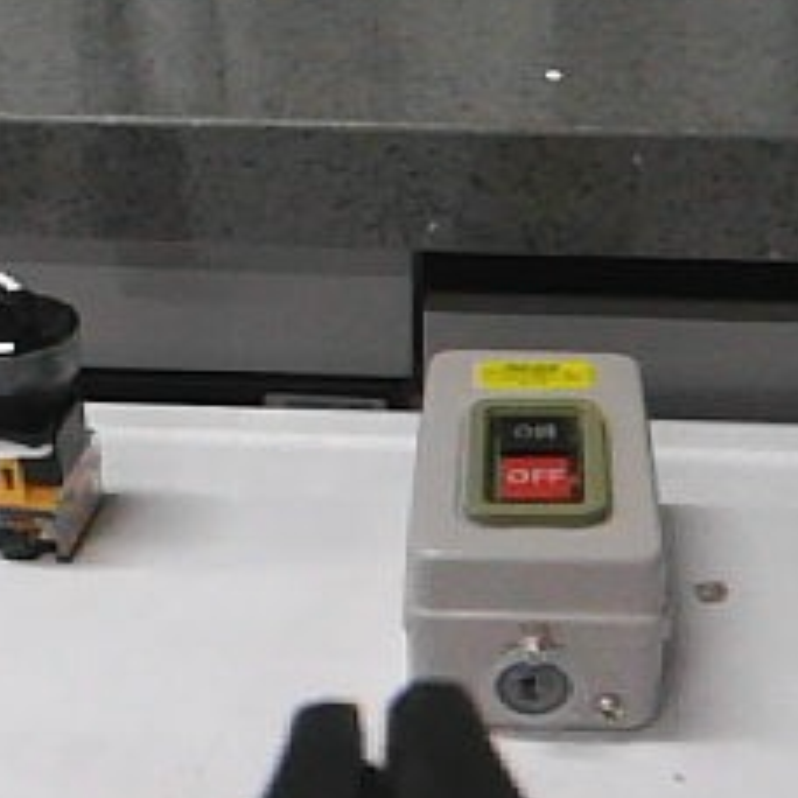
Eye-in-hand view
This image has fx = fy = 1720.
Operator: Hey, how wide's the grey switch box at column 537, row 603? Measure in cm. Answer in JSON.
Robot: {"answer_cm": 5.6}
